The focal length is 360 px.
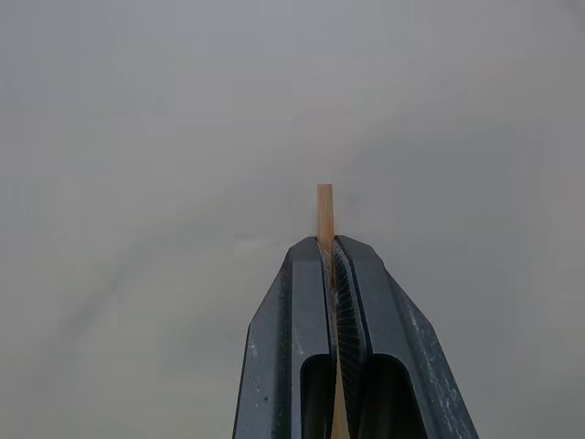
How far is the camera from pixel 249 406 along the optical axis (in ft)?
0.183

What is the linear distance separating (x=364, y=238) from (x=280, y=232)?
0.081ft

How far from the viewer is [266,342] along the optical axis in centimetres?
6.3

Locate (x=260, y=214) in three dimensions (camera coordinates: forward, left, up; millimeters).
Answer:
(106, 9, 2)

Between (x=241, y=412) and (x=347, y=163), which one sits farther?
(x=347, y=163)

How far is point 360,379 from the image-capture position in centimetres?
6.4

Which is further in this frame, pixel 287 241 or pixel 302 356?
pixel 287 241

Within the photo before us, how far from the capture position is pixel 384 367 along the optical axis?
0.200 feet

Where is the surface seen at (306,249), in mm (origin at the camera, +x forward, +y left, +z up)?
(90, -4, -7)

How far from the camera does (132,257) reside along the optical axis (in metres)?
0.105

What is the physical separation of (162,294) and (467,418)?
3.20 inches

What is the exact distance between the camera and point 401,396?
2.36 inches

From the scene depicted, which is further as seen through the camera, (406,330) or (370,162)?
(370,162)

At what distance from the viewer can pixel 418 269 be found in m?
0.104

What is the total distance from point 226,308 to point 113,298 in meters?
0.033

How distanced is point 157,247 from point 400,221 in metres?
0.071

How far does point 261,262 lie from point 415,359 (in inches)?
2.13

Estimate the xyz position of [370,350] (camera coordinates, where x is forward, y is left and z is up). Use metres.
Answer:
(0.061, -0.013, -0.022)

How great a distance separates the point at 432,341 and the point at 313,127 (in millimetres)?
68

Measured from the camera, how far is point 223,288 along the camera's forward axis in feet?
0.340

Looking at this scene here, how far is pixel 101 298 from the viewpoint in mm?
104
